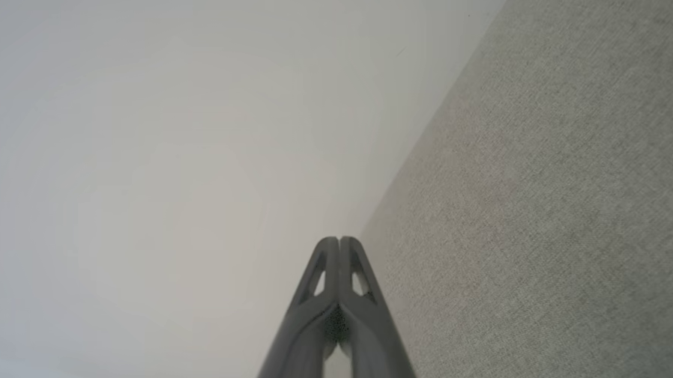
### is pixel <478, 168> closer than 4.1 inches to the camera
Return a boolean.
False

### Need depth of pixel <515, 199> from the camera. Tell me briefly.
Maybe 8.1 inches.

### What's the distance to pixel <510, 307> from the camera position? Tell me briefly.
Looks like 7.1 inches.

